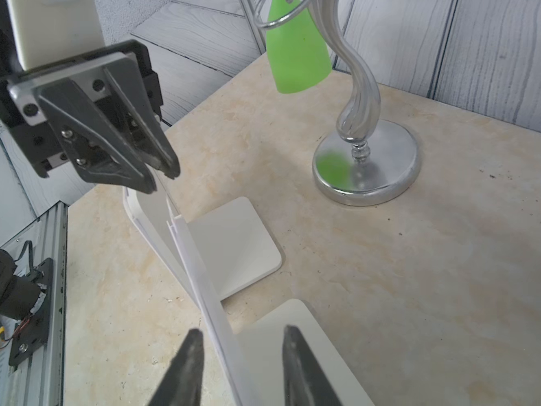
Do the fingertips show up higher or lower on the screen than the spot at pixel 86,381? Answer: In the image, the fingertips appear higher than the spot at pixel 86,381.
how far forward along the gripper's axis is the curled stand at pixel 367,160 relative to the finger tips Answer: Close to 294 mm.
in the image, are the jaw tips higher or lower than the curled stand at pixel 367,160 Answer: The jaw tips are lower in the image.
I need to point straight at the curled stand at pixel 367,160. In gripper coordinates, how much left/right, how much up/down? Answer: Move the gripper 171 mm to the right and 65 mm down.
